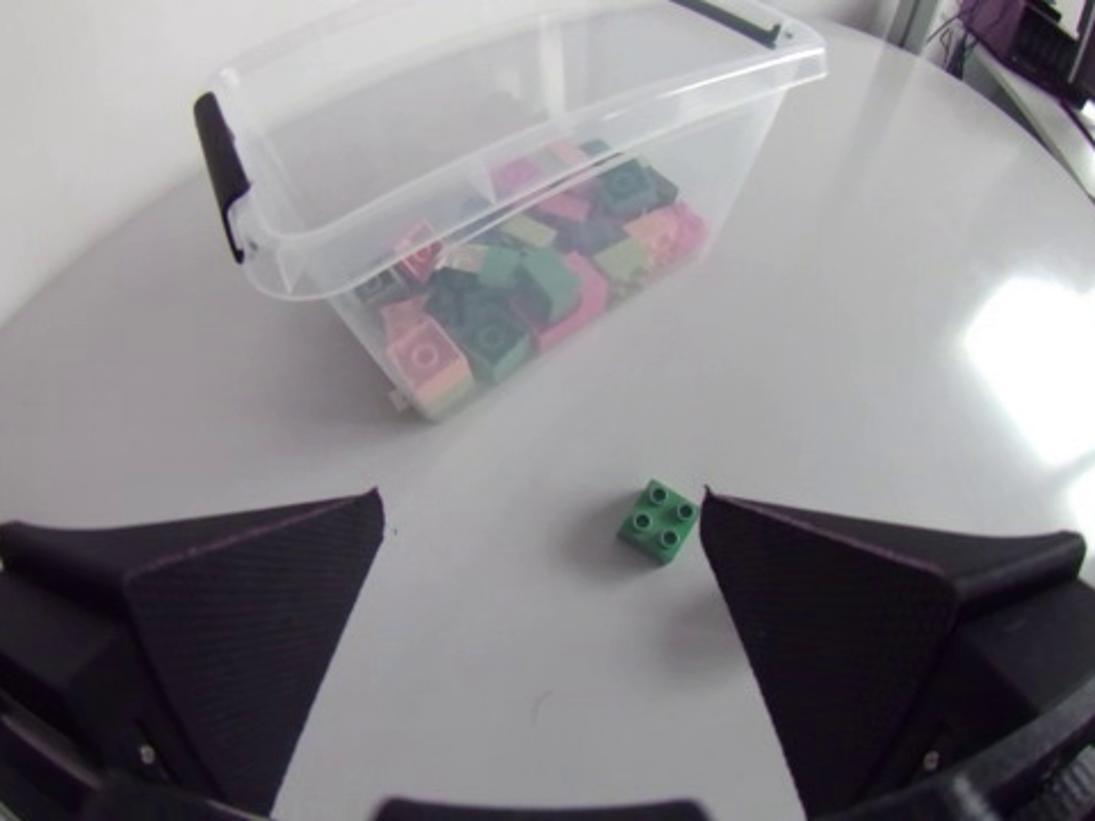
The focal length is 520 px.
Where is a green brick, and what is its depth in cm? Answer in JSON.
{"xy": [658, 523], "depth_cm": 24.3}
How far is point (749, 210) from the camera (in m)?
0.37
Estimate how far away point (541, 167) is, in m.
0.15
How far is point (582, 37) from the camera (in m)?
0.32
